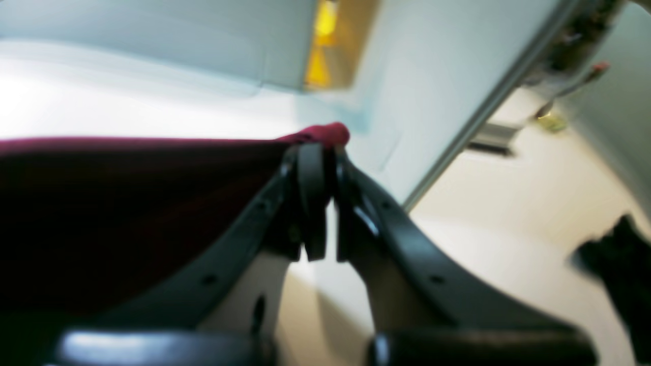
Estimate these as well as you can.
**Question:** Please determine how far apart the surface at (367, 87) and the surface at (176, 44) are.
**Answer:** 396 mm

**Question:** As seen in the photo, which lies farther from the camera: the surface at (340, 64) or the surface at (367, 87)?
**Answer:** the surface at (340, 64)

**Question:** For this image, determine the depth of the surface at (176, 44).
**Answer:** 556 mm

